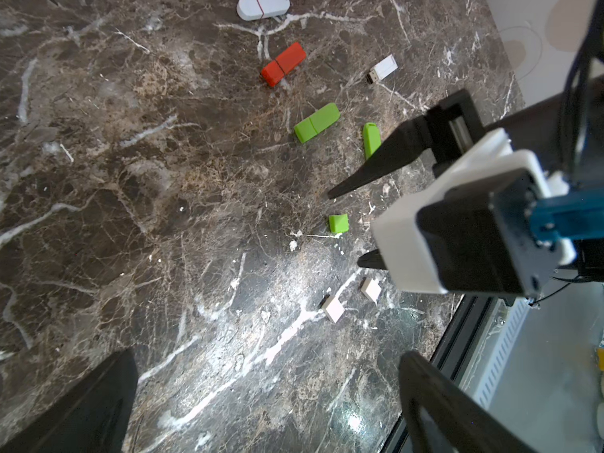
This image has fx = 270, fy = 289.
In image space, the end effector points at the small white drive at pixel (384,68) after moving up.
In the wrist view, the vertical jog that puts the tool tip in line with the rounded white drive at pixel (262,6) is 0.138 m up.
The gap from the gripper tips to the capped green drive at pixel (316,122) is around 0.224 m.
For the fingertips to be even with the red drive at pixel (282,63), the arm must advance 0.226 m.
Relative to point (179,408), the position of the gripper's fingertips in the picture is higher.
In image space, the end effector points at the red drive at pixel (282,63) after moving up.
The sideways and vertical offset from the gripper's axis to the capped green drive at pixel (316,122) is 0.052 m right and 0.044 m up.
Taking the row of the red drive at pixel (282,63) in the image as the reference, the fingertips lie below it.
